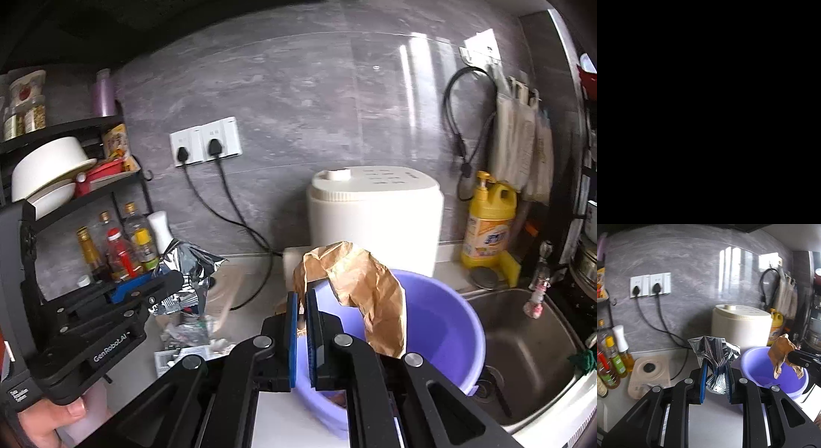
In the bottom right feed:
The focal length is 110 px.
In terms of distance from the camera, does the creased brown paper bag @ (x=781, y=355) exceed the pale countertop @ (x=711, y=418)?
nope
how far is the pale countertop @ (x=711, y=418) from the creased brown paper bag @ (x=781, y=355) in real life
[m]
0.258 meters
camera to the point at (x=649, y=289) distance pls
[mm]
337 millimeters
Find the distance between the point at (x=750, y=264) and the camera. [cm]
42.9 centimeters
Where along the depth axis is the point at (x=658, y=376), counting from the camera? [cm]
34.4 centimeters
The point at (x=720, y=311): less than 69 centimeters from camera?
yep
